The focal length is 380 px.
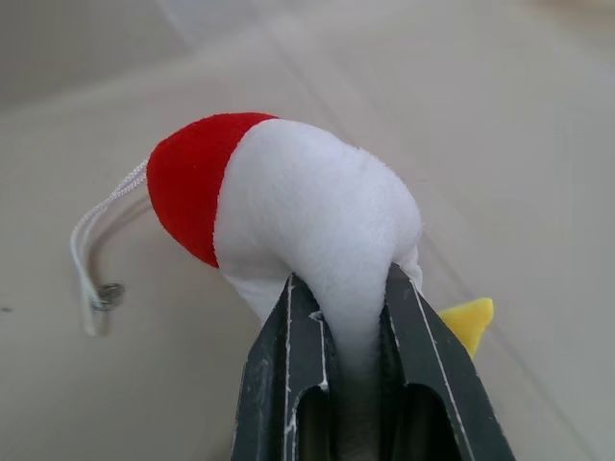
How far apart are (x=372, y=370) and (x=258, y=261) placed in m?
0.04

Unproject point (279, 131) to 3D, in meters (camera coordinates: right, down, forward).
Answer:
(-0.005, -0.023, 0.087)

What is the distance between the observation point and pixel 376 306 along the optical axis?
0.219 feet

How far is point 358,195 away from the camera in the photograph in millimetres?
73

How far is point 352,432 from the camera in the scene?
0.07 meters

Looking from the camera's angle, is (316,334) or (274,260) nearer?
(316,334)

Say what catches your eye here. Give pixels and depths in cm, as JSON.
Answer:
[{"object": "white toy", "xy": [307, 220], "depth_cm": 7.1}]

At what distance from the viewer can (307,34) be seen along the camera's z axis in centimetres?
22.3

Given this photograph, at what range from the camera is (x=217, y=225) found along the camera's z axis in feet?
0.31

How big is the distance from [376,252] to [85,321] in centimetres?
9.8

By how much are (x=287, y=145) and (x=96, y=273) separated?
85 millimetres

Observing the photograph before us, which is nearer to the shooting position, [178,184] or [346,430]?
[346,430]

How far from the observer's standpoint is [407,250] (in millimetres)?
87

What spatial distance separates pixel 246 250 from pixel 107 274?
0.206ft

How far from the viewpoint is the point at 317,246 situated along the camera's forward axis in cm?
7.0

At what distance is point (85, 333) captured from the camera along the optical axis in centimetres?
11.7

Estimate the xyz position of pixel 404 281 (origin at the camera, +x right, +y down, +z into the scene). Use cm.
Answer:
(1.9, 1.0, 7.3)

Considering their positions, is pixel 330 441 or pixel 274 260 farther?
pixel 274 260
